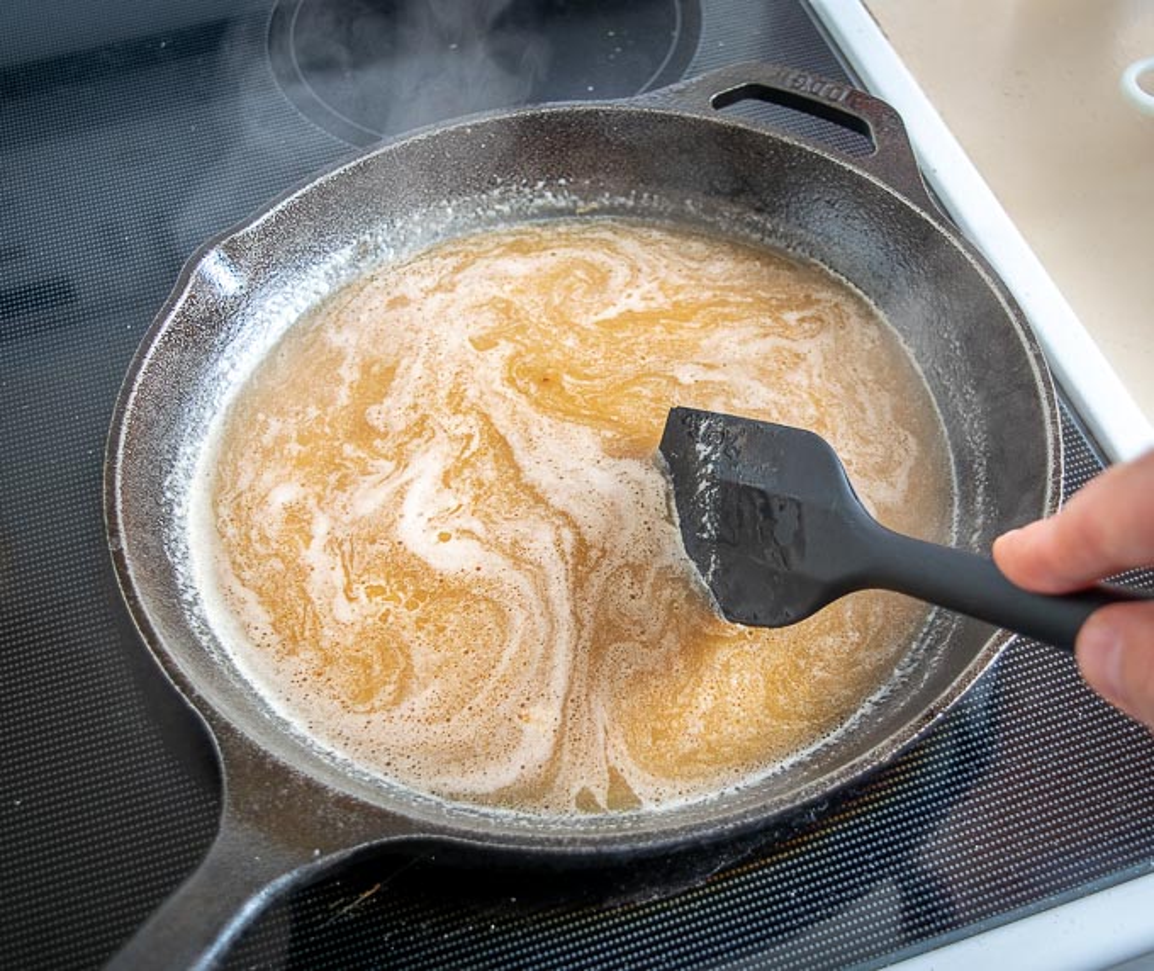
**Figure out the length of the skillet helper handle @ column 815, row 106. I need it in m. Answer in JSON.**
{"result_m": 0.105}

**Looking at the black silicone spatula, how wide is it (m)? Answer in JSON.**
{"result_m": 0.052}

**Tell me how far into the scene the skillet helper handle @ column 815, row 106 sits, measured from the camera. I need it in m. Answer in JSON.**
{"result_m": 0.606}

